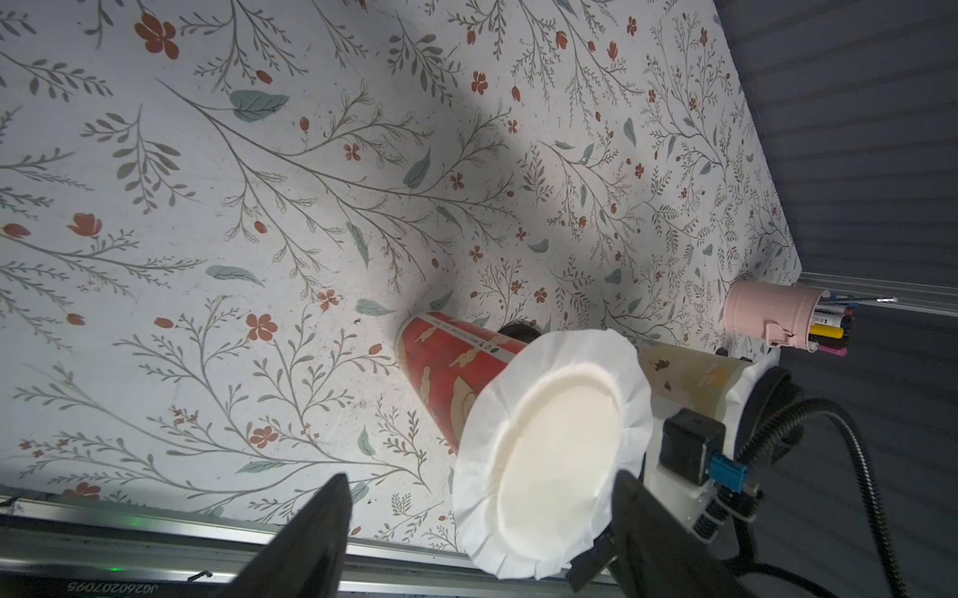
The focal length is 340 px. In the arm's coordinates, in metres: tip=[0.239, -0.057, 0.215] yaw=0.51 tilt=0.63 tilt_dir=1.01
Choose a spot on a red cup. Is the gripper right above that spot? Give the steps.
Red cup: at (450, 356)
Going straight down, the gripper lands at: (339, 326)
Error right in the image ~ 0.045 m
Error up in the image ~ -0.002 m
Image right, in the arm's axes = (cos(yaw), sin(yaw)) = (cos(0.51), sin(0.51)) = (0.873, 0.488)
Image up, in the arm's axes = (-sin(yaw), cos(yaw)) = (-0.488, 0.873)
Move = error right * image right + error up * image up = 0.045 * (0.873, 0.488) + (-0.002) * (-0.488, 0.873) = (0.040, 0.020) m
Goal = tip + move = (0.239, -0.057) + (0.040, 0.020) = (0.279, -0.037) m
Distance to move = sqrt(0.040**2 + 0.020**2) = 0.045 m
Lined up (within 0.02 m)? 0.045 >= 0.02, so no
